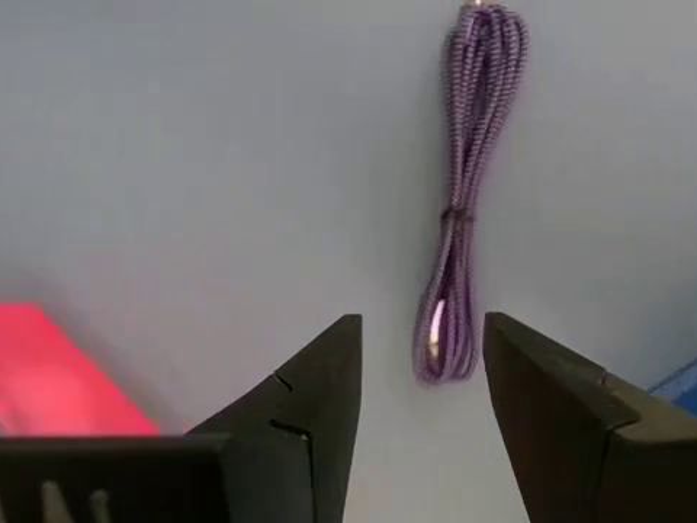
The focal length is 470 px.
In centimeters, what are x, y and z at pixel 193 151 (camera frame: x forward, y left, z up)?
(25.7, 8.1, 5.8)

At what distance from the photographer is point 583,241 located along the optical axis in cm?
19.8

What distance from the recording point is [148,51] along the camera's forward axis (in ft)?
0.851

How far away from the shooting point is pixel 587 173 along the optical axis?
195 millimetres

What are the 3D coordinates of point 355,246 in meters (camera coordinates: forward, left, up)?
(0.233, -0.004, 0.008)

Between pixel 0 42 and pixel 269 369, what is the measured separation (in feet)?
0.814

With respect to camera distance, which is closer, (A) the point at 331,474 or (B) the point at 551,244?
(A) the point at 331,474

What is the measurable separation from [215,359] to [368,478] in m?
0.104

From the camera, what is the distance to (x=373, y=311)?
0.767 ft

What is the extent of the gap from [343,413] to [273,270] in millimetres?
176

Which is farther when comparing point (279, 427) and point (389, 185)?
point (389, 185)

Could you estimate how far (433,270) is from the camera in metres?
0.215

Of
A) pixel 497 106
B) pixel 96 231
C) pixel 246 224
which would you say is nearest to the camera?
pixel 497 106

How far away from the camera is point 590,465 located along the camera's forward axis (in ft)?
0.202

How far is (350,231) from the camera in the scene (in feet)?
0.766

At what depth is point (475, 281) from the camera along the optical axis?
0.216 m

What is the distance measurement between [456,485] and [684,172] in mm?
178

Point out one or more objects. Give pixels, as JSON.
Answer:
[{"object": "purple cable", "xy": [468, 189]}]
